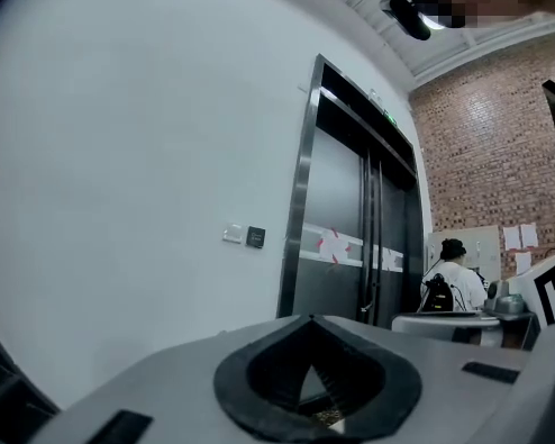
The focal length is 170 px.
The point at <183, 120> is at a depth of 751 mm.
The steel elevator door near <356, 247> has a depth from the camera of 1394 mm.
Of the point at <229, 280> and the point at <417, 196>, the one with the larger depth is the point at <417, 196>.
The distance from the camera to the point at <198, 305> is 657 mm.
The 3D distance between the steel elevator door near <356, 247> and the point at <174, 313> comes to 1392 mm.
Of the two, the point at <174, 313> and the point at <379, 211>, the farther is the point at <379, 211>.
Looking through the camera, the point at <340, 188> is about 1415 mm away.
